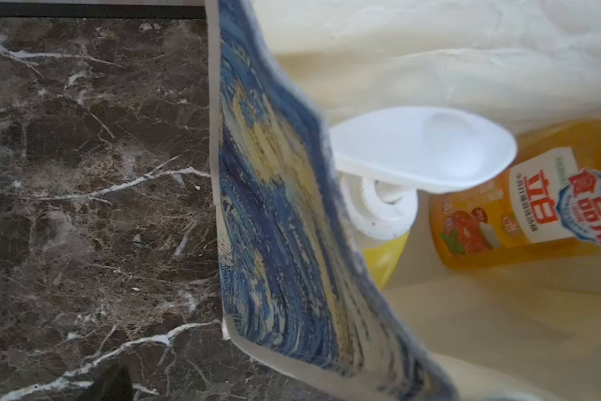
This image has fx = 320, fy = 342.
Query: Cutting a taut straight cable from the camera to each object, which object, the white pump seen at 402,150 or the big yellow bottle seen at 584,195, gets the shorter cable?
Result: the white pump
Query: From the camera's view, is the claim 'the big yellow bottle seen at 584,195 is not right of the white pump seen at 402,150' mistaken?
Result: yes
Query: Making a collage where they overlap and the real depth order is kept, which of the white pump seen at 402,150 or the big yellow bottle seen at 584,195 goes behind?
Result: the big yellow bottle
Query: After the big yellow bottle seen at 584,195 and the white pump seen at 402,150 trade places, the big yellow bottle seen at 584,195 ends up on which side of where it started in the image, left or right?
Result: left
